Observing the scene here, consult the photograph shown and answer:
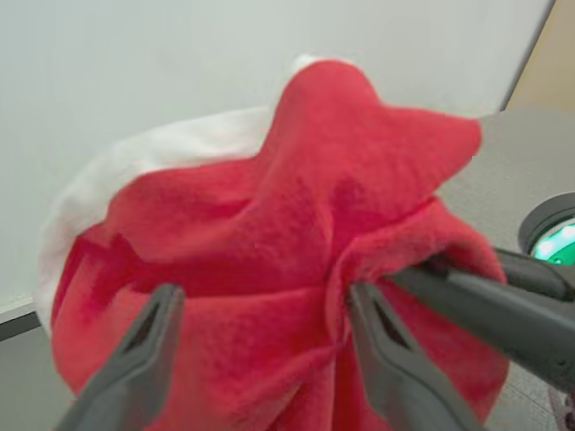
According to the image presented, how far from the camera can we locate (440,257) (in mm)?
135

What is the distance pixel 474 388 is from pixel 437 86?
1268 mm

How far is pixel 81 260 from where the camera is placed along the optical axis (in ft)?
0.45

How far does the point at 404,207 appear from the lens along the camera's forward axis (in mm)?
118

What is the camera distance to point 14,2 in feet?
1.60

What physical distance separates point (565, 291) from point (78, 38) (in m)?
0.61

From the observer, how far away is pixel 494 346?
0.14 meters

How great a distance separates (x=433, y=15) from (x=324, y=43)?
0.38 meters

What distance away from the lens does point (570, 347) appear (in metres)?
0.13

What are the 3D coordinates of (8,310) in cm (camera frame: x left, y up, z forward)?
(46.9, -15.9, 64.5)

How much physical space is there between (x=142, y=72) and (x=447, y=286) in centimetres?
62.2

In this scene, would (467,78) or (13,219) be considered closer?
(13,219)

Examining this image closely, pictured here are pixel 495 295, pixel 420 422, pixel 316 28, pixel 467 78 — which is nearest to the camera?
pixel 420 422

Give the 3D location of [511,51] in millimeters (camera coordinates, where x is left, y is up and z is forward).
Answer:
(-727, 530, 1450)

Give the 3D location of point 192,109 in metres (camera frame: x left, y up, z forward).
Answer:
(0.165, 0.184, 0.733)

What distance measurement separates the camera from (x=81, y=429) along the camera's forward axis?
0.06 metres

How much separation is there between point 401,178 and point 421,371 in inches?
2.18

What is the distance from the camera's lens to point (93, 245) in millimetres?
137

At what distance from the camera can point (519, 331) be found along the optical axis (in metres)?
0.13

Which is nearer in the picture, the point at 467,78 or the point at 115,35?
the point at 115,35

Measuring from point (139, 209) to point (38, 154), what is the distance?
559 mm

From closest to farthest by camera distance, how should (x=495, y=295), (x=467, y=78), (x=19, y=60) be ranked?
1. (x=495, y=295)
2. (x=19, y=60)
3. (x=467, y=78)

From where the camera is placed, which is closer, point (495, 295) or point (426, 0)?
point (495, 295)
